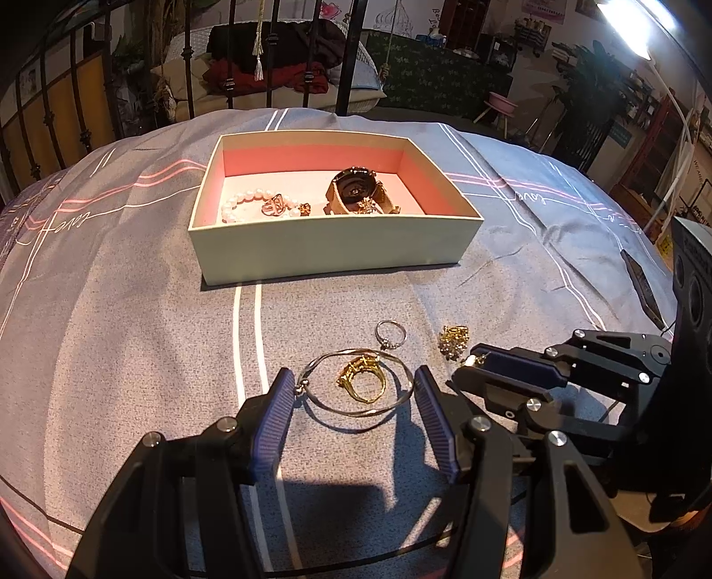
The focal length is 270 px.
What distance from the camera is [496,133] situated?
7.282ft

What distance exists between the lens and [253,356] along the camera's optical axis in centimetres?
13.8

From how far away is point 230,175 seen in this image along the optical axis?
238 mm

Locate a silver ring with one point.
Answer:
[390, 332]

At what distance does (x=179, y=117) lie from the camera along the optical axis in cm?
79.2

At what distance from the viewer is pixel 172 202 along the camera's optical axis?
0.20 m

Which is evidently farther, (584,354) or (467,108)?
(467,108)

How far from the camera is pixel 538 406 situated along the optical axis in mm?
95

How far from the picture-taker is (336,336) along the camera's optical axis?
0.15 metres

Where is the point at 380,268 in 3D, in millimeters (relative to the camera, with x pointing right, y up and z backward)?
(18, 24, -195)

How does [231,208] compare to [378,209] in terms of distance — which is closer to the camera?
[231,208]

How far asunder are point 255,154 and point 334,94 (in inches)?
45.33

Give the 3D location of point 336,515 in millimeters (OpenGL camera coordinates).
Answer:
(-9, -97, -96)

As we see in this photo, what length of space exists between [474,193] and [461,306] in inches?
7.38

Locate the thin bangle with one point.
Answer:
[356, 383]

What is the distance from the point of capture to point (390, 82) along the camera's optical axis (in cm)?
173.4

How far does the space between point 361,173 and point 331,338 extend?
139mm

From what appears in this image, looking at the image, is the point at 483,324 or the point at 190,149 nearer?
the point at 483,324

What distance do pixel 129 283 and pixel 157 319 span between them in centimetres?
4.7

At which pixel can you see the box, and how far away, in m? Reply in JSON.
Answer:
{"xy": [329, 250], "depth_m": 0.166}
